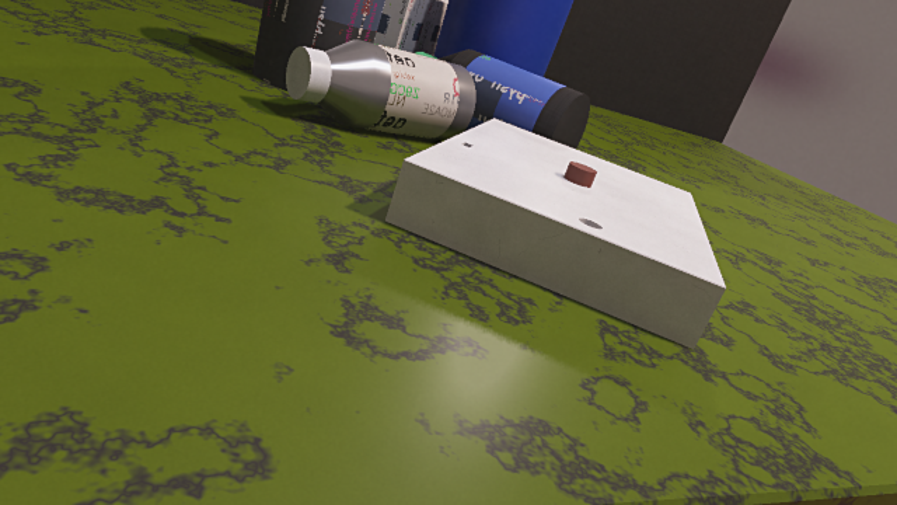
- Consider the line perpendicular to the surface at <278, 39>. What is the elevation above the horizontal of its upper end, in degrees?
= 2
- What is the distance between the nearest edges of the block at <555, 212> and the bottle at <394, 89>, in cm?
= 1.3
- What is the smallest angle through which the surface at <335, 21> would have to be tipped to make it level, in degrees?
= 89
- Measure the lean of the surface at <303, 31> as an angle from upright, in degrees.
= 2
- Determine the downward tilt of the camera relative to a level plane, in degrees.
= 21
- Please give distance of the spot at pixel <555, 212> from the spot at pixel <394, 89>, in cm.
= 16.5
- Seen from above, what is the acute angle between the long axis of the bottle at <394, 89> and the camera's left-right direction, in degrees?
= 38
